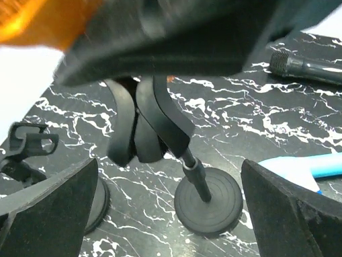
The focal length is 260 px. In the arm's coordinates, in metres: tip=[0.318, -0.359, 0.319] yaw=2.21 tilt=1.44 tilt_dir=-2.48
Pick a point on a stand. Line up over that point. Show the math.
Stand: pixel (208, 204)
Going straight down, the gripper lands at: (169, 165)
Gap right in the picture ~ 0.015 m
Gap up in the picture ~ 0.064 m, after correcting for the viewing angle (in raw pixels, the point is below the landing spot)
Picture right, in the arm's axes = (cos(yaw), sin(yaw)) = (cos(2.21), sin(2.21)) = (-0.597, 0.803)
Picture up, in the arm's axes = (-sin(yaw), cos(yaw)) = (-0.803, -0.597)
Move = gap right * picture right + gap up * picture up = 0.015 * (-0.597, 0.803) + 0.064 * (-0.803, -0.597) = (-0.060, -0.026) m
New position = tip + move = (0.318, -0.359) + (-0.060, -0.026) = (0.258, -0.385) m
Length of the move = sqrt((-0.060)**2 + (-0.026)**2) = 0.065 m
Lined up before the move (within 0.02 m)? 0.065 >= 0.02, so no
